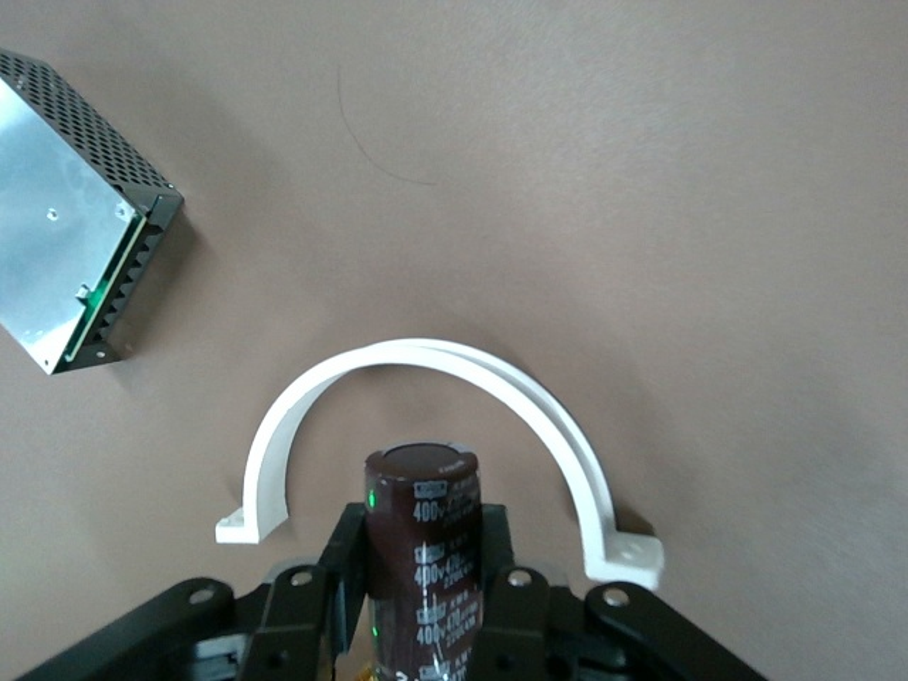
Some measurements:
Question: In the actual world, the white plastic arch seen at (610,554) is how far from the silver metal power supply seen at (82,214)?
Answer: approximately 25.8 centimeters

